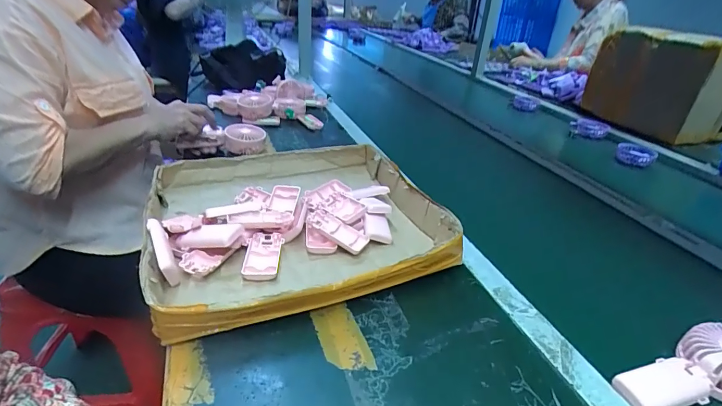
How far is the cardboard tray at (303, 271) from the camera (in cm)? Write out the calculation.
Opposite edges: (142, 294), (454, 215)
True size ≈ 50.0 cm
Apparent size = √((454 − 142)² + (294 − 215)²) = 322 px
Focal length ≈ 400 px
Distance from the camera = focal length × true size ÷ apparent size = 400 × 50.0 ÷ 322 = 62.1 cm
